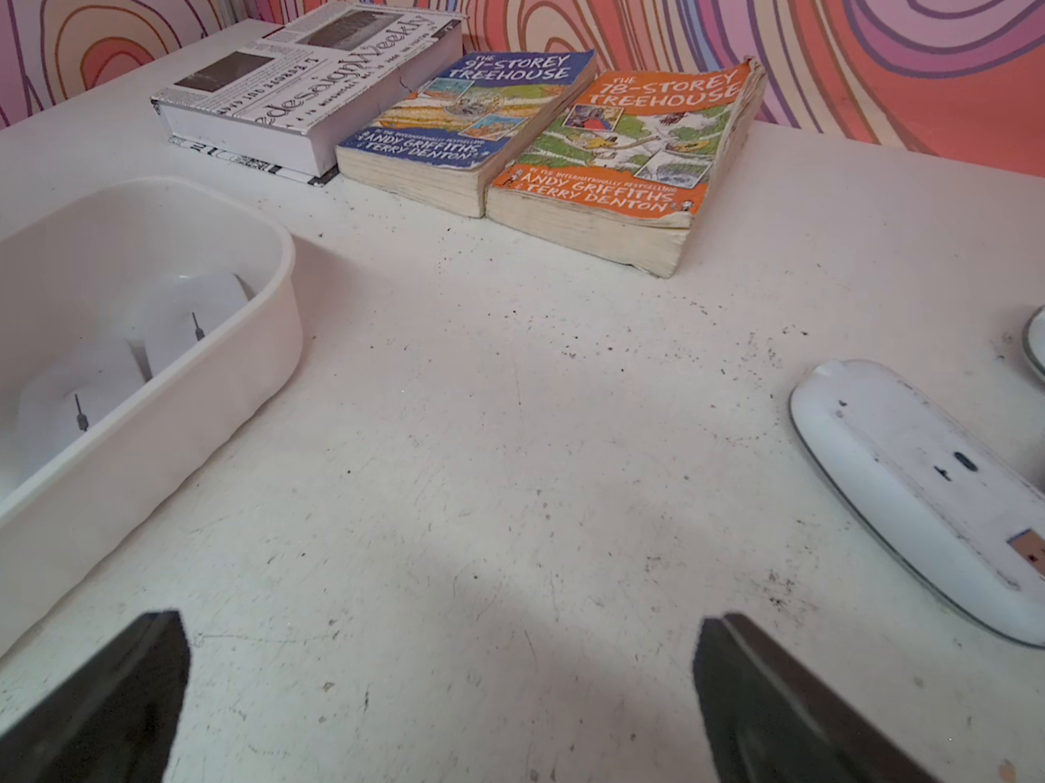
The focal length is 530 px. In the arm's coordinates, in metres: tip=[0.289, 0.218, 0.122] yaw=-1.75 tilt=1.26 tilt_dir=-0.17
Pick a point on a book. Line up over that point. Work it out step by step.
Book: pixel (437, 148)
Going straight down, the gripper lands at: (468, 771)
Offset right in the image ≈ -0.017 m
Offset up in the image ≈ 0.333 m
Image right, in the arm's axes = (cos(yaw), sin(yaw)) = (cos(-1.75), sin(-1.75)) = (-0.178, -0.984)
Image up, in the arm's axes = (-sin(yaw), cos(yaw)) = (0.984, -0.178)
Move = offset right × image right + offset up × image up = -0.017 × (-0.178, -0.984) + 0.333 × (0.984, -0.178) = (0.331, -0.043) m
New position = tip + move = (0.289, 0.218) + (0.331, -0.043) = (0.620, 0.175) m
Distance to move = √(0.331² + (-0.043)²) = 0.334 m
Lined up to begin with (within 0.02 m)? 0.334 ≥ 0.02, so no
